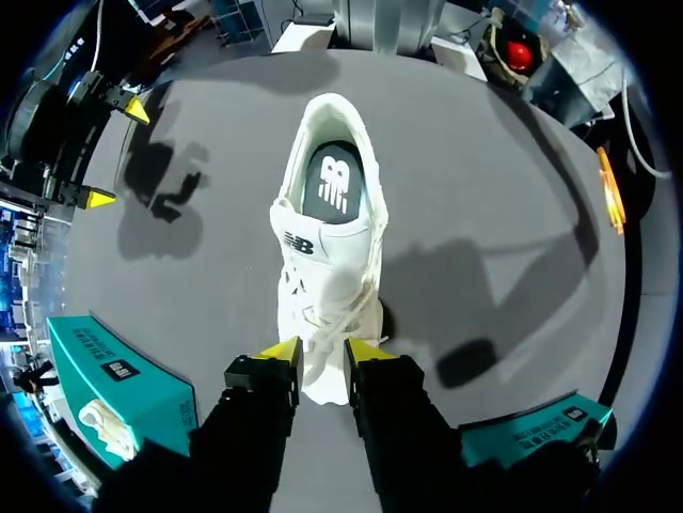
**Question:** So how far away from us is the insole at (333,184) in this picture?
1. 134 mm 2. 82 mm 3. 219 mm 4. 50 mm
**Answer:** 3. 219 mm

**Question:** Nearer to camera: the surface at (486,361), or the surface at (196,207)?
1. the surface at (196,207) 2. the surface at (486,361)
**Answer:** 2. the surface at (486,361)

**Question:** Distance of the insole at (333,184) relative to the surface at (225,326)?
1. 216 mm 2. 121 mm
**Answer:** 1. 216 mm

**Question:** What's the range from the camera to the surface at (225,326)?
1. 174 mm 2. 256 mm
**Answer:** 2. 256 mm

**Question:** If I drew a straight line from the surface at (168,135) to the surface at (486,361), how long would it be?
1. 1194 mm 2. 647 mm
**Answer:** 2. 647 mm

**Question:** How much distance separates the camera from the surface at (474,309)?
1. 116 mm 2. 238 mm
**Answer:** 2. 238 mm

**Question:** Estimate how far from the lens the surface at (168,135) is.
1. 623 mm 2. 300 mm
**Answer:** 2. 300 mm

